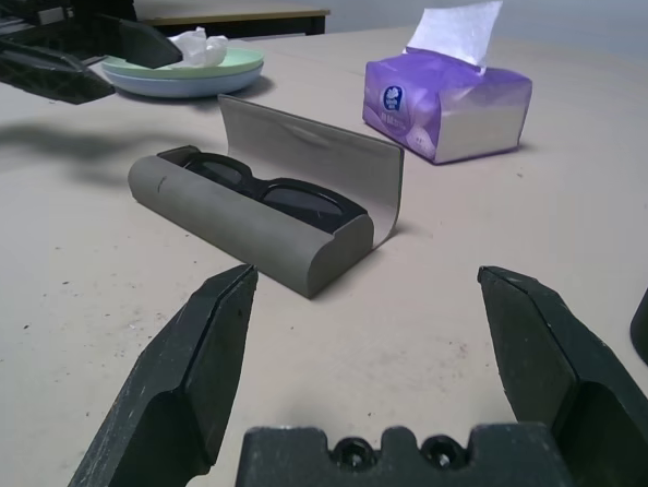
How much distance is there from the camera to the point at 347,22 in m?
1.843

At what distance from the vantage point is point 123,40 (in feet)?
1.054

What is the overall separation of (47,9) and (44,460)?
0.289m

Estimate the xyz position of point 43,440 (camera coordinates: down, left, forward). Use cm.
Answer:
(6.7, 9.6, 14.5)

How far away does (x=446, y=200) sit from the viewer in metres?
0.304

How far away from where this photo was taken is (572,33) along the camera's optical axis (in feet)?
3.919

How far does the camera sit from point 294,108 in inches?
18.33

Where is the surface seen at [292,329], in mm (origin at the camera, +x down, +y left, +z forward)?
(39, 14, 194)

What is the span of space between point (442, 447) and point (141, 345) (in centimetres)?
15.3

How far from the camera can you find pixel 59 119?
412 millimetres

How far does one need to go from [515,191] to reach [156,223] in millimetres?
252

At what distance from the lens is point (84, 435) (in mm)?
147

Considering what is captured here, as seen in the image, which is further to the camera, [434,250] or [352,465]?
[434,250]

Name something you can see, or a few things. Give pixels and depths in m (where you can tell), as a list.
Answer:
- grey glasses case (252, 228)
- sunglasses (266, 191): 0.249 m

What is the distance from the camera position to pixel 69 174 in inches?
12.38

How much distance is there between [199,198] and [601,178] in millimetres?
316

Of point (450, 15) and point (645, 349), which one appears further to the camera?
point (450, 15)
